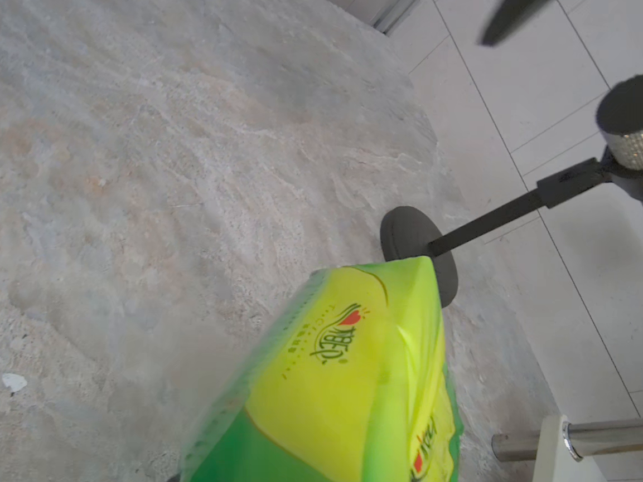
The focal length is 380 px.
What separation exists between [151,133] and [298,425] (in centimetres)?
25.3

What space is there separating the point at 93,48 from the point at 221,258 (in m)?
0.168

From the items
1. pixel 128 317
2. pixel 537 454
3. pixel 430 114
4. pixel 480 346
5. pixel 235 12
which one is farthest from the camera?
pixel 430 114

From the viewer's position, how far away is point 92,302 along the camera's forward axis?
0.613 ft

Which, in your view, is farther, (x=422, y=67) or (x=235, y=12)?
(x=422, y=67)

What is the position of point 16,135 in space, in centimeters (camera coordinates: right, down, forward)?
(-17.1, -5.5, 20.1)

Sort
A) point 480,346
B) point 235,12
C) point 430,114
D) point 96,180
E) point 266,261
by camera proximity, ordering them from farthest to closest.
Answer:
point 430,114 → point 480,346 → point 235,12 → point 266,261 → point 96,180

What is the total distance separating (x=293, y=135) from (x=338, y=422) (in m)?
0.343

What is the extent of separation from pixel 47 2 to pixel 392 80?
498 millimetres

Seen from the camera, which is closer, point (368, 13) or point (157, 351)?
point (157, 351)

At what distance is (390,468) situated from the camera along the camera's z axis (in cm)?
6.5

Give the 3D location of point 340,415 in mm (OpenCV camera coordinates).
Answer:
(3, 31, 69)

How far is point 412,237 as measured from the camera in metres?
0.414

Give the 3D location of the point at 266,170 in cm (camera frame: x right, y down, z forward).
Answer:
(-5.0, -5.6, 33.2)

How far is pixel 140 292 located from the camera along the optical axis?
206 mm

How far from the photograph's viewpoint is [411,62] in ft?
2.326

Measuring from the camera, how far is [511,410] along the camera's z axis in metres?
0.430

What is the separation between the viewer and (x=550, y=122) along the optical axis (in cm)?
56.7

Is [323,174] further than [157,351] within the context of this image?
Yes

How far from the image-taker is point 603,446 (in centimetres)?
32.2

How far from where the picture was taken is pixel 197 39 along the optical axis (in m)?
0.353

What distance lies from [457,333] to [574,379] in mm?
241

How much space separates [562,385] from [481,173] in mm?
314
